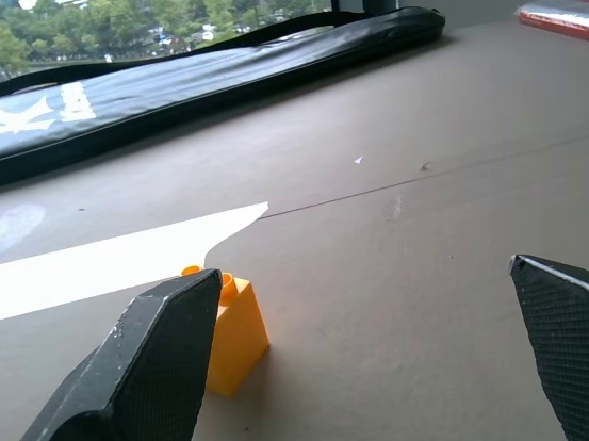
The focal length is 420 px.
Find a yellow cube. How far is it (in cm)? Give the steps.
Pixel: (236, 329)
Edges: (233, 394), (250, 281)
Span in pixels = √((250 - 233)² + (394 - 281)²) = 114 px
Actual span ≈ 4.5 cm
Distance from the camera = focal length · actual span / span in pixels = 420 · 4.5 / 114 = 16.6 cm
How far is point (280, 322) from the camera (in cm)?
19.2
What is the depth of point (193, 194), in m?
0.32
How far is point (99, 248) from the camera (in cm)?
27.8
